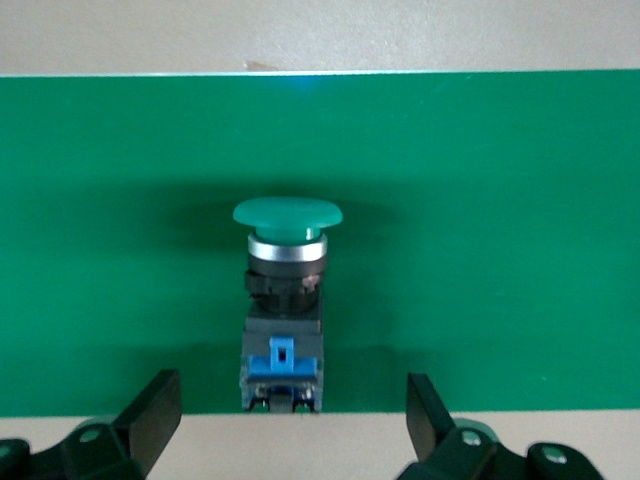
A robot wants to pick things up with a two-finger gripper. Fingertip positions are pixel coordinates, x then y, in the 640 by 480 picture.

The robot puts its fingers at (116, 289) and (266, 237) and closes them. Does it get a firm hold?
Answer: No

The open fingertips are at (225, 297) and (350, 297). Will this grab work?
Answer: Yes

